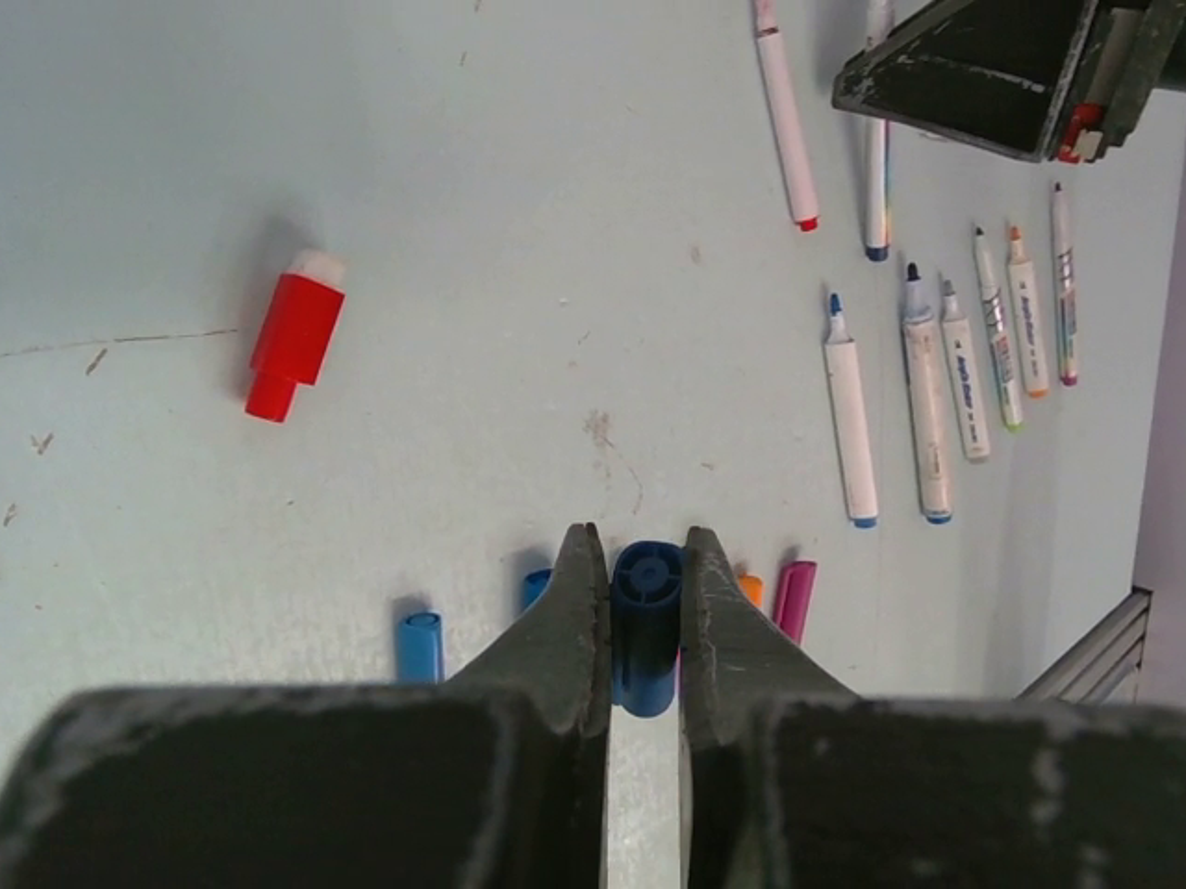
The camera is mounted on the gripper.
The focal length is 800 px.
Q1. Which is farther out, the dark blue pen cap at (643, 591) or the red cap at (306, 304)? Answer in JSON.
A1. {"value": "red cap"}

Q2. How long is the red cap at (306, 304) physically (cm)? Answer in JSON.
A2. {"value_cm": 4.2}

